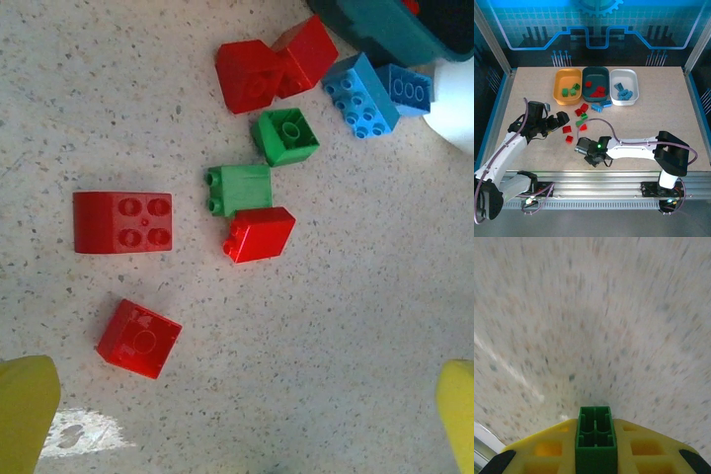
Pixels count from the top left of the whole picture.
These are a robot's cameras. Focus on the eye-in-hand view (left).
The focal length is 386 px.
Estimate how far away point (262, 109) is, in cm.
26.7
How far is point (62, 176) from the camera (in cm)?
19.6
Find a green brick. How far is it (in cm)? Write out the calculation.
Pixel: (241, 188)
Edges: (209, 192), (271, 189)
Size in pixels = sqrt((271 - 209)**2 + (192 - 189)**2) = 62 px
Actual size ~ 4.2 cm
Distance from the camera = focal length * actual size / size in pixels = 386 * 4.2 / 62 = 26.1 cm
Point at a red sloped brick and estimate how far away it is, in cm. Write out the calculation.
Pixel: (122, 222)
Edges: (74, 223), (172, 223)
Size in pixels = 172 - 74 = 98 px
Actual size ~ 5.0 cm
Distance from the camera = focal length * actual size / size in pixels = 386 * 5.0 / 98 = 19.7 cm
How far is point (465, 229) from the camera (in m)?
0.447
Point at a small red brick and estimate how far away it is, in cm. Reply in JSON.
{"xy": [138, 338], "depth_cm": 20.1}
